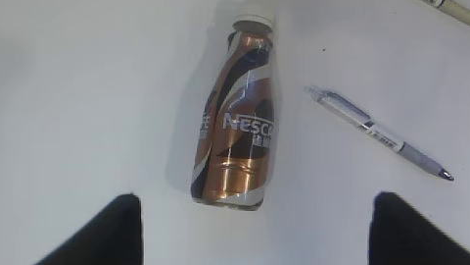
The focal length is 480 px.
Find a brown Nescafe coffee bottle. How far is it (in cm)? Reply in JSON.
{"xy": [233, 155], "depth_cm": 35.3}
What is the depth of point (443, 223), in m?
0.43
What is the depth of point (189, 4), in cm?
42.1
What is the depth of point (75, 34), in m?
0.41
